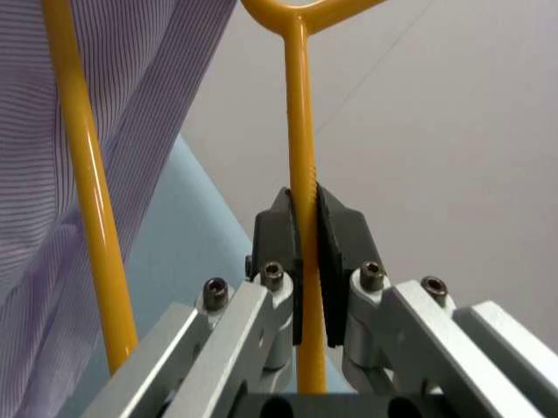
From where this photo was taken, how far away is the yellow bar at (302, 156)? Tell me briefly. 0.126 meters from the camera.
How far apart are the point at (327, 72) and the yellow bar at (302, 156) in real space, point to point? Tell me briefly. Straight line: 0.582 meters.
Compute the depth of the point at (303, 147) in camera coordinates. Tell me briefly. Approximately 0.127 meters.
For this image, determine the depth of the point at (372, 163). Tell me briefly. 0.611 meters, roughly.
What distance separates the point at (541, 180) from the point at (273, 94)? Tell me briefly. Straight line: 0.581 meters.
